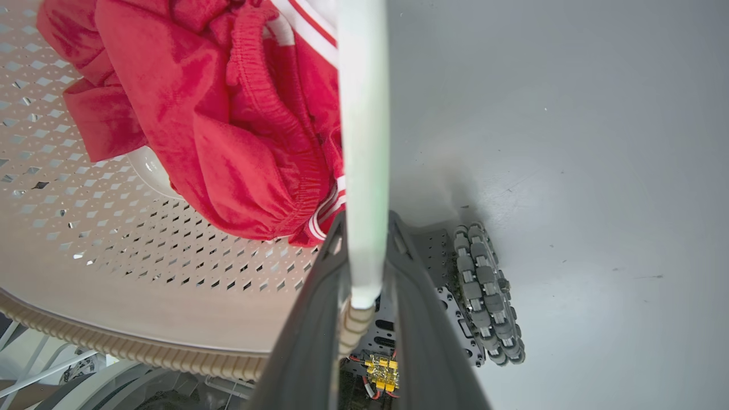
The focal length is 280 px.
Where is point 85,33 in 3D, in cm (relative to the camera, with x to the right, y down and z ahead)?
(-20.0, -12.2, 19.2)

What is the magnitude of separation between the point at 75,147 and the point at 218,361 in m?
0.215

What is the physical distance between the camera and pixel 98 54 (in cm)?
20.0

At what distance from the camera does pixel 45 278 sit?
172 mm

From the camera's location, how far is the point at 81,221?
0.211 meters

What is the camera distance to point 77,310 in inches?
6.17

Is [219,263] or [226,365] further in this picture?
[219,263]

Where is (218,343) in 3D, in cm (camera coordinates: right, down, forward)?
(-7.7, 7.6, 14.9)

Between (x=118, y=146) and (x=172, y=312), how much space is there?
0.152m

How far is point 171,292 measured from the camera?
183 millimetres

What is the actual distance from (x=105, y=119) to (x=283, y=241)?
173mm

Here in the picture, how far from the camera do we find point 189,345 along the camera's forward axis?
147 mm

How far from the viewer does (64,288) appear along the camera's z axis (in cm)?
16.9

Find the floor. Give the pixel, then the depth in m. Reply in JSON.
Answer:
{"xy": [570, 142], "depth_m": 0.188}

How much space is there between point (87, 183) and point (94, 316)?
12.6 cm

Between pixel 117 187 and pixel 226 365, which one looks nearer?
pixel 226 365

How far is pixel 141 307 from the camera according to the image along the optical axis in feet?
0.553
